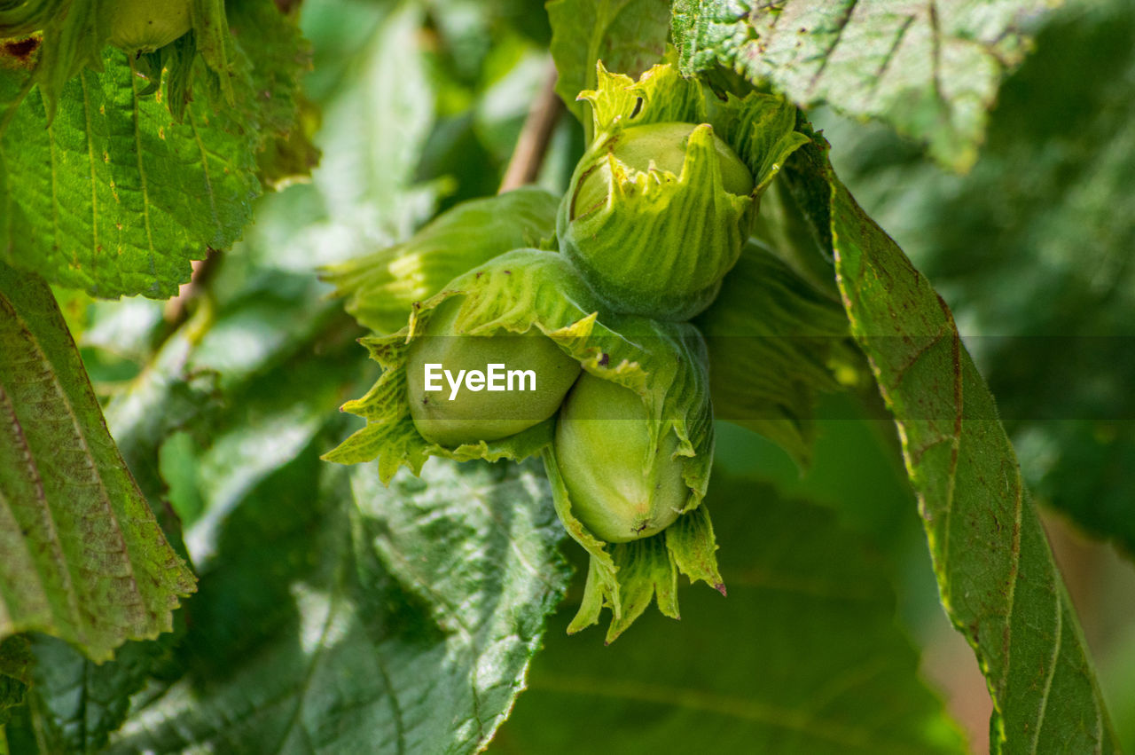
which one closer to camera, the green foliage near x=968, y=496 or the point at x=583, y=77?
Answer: green foliage near x=968, y=496
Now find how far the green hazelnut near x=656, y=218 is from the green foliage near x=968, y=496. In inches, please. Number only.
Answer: 1.5
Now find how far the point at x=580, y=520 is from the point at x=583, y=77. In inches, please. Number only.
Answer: 2.0
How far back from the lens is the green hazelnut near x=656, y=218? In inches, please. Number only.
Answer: 5.8
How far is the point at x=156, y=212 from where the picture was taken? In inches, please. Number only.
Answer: 6.4
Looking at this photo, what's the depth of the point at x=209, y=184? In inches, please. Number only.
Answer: 6.5
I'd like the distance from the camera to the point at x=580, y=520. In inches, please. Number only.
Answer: 5.9
